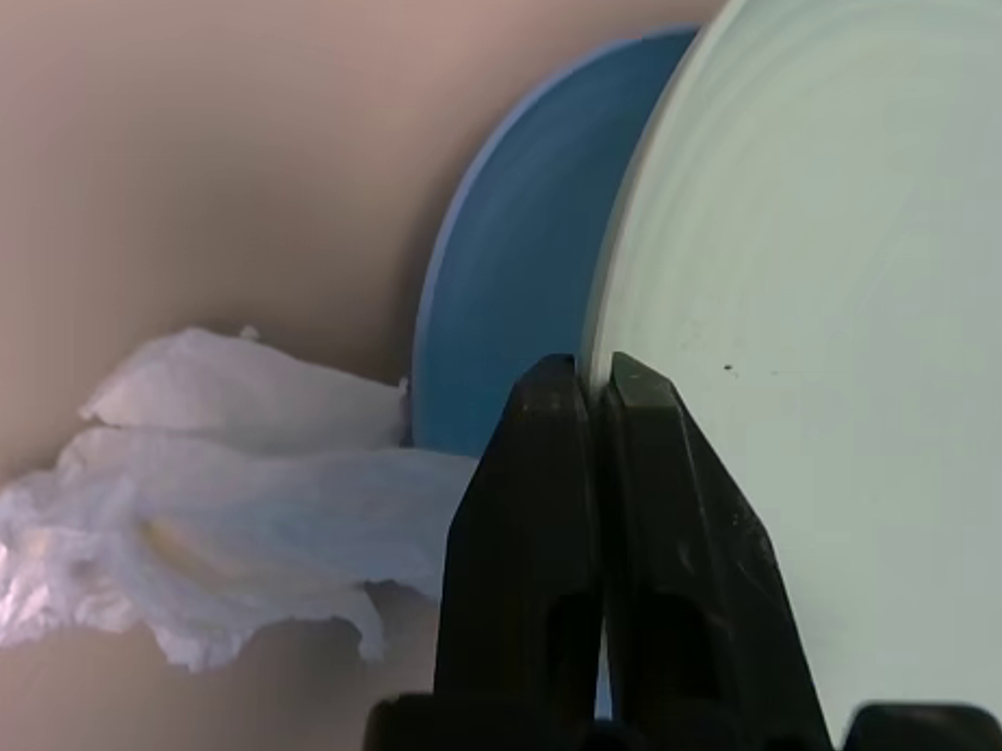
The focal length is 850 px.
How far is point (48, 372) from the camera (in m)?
0.165
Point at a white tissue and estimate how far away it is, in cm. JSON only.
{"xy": [178, 519], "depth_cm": 16.1}
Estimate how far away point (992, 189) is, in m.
0.159
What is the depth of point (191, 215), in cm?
18.2
